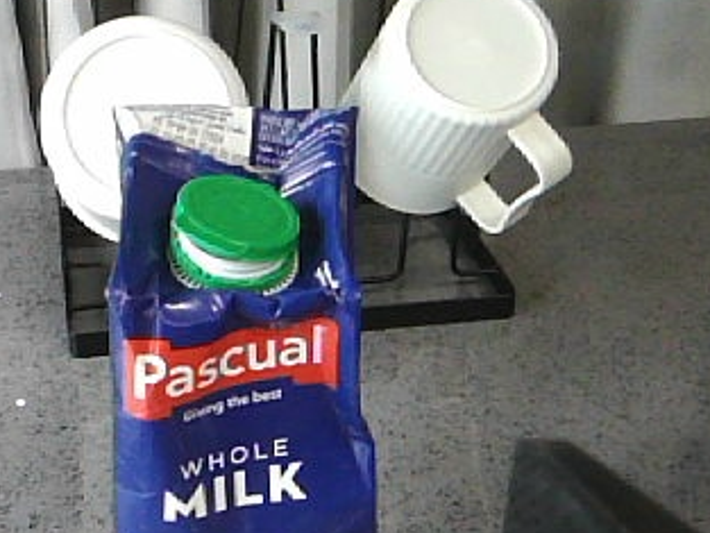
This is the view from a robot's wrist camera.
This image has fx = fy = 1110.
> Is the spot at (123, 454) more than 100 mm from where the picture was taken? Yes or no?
Yes
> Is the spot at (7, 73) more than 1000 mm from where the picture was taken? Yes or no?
No
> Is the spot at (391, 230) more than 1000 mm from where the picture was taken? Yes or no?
No
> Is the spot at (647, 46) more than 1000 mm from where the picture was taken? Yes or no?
No
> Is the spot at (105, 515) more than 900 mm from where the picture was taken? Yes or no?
No
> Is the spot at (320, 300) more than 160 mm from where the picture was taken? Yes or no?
Yes
